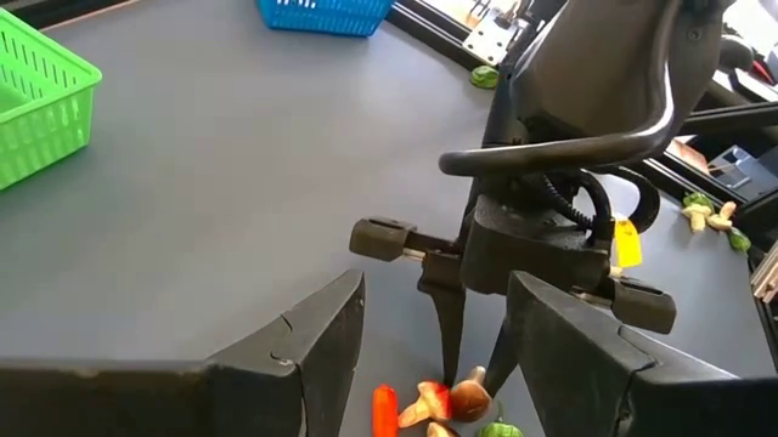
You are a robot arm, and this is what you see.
Input: If pixel size alone were used to judge real size, would that method overestimate or underestimate the red chili at (384,396) relative to the bright green toy pepper at (484,77)?
Output: overestimate
Input: If a robot cleared objects in order of distance from the camera, farthest first, would the bright green toy pepper at (484,77) be cleared before the red chili at (384,396)?
Output: yes
Input: Trimming the picture strip by strip from its bottom, does the red chili at (384,396) survive longer than the bright green toy pepper at (484,77)?
Output: no
